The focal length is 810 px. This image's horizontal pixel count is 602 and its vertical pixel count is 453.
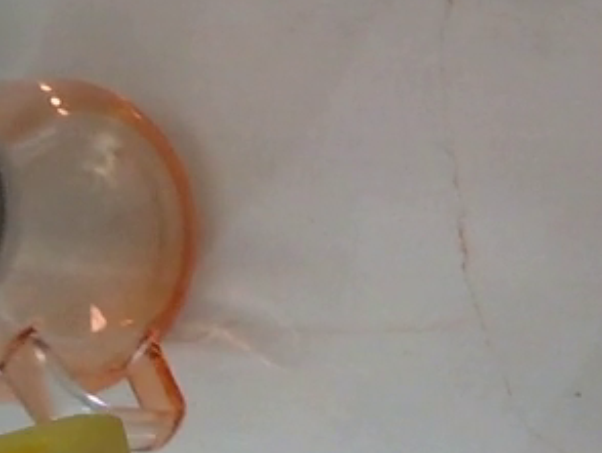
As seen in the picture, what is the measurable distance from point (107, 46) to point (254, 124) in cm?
6.2

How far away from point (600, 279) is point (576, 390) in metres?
0.033

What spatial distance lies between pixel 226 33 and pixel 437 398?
136 millimetres

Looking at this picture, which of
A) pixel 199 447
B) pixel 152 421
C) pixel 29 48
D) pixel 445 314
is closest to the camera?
pixel 152 421

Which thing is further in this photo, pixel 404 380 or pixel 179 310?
pixel 179 310

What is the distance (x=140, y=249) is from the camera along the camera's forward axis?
0.277 meters

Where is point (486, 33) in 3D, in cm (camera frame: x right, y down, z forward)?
(5.7, -5.9, 23.9)

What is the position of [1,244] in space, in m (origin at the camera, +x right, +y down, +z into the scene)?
(-0.066, 0.004, 0.191)

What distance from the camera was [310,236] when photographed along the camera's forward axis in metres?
0.258

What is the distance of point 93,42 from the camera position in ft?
0.941

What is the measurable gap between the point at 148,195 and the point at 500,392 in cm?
13.0

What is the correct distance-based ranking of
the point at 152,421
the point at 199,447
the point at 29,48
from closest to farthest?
the point at 152,421 → the point at 199,447 → the point at 29,48

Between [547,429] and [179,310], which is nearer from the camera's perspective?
[547,429]

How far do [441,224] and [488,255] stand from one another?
0.67 inches

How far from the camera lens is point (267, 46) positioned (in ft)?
0.867

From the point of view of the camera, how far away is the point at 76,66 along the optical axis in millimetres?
289

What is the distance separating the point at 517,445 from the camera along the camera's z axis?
0.769ft

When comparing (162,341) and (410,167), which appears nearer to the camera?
(410,167)

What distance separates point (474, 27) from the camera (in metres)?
0.241

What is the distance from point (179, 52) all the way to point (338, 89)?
5.8cm

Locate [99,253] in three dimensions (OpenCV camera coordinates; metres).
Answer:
(-0.067, 0.008, 0.283)

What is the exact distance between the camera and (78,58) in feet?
0.947

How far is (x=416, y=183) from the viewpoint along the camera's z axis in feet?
0.808
